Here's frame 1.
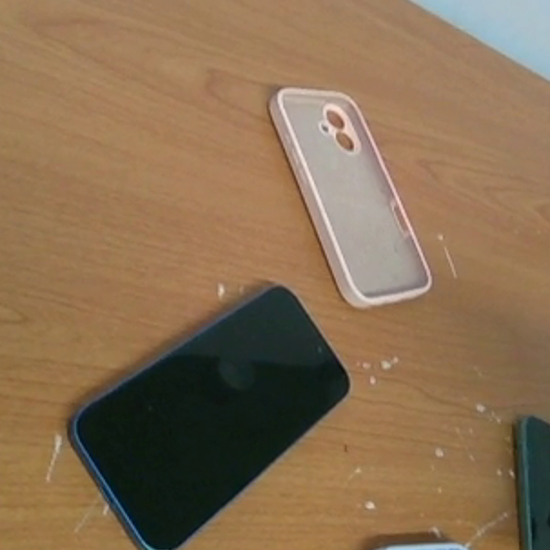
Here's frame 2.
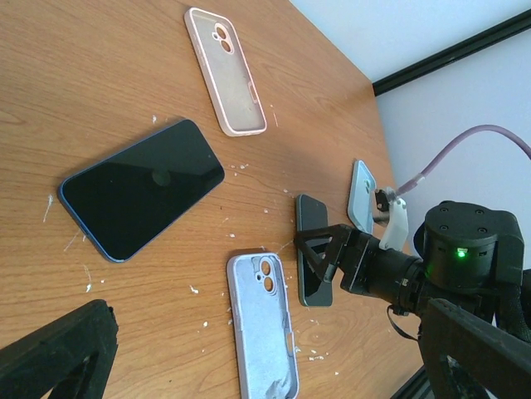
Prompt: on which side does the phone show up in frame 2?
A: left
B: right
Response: A

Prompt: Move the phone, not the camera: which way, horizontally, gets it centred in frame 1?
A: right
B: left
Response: A

